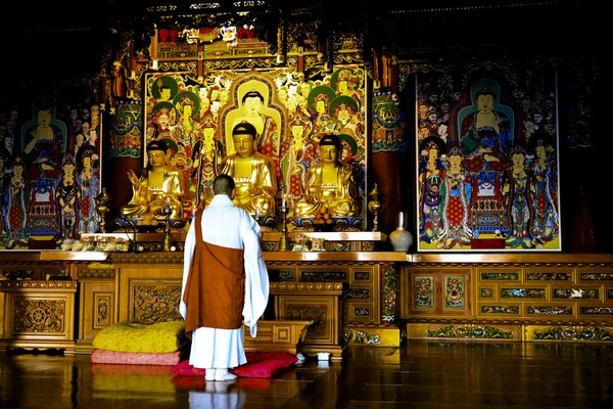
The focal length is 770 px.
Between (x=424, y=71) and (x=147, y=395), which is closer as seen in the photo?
(x=147, y=395)

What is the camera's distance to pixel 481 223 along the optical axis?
8.45 meters

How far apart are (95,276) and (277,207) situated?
3.04 meters

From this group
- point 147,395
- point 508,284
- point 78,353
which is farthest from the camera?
point 508,284

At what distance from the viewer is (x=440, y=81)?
8.67 meters

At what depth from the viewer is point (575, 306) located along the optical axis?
784 centimetres

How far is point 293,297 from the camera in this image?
6.21 meters

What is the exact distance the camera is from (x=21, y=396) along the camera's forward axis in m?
4.18

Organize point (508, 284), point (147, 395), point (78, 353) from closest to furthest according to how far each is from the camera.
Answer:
point (147, 395)
point (78, 353)
point (508, 284)

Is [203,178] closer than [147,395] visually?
No

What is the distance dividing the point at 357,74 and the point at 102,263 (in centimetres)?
397

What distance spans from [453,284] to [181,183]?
333 centimetres

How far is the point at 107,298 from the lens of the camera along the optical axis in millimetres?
6359

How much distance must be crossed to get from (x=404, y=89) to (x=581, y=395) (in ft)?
16.3

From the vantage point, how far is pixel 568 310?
7.86 meters

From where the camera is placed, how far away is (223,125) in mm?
9312

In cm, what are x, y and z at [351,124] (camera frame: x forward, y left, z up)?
(895, -53, 93)

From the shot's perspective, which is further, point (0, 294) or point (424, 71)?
point (424, 71)

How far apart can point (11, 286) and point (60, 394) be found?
2.43 m

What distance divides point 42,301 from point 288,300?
6.73ft

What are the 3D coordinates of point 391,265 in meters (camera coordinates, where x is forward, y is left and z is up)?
(7.36, -0.81, -0.58)

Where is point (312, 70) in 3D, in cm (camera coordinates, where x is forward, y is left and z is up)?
(911, -7, 158)

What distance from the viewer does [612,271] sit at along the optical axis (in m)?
7.78
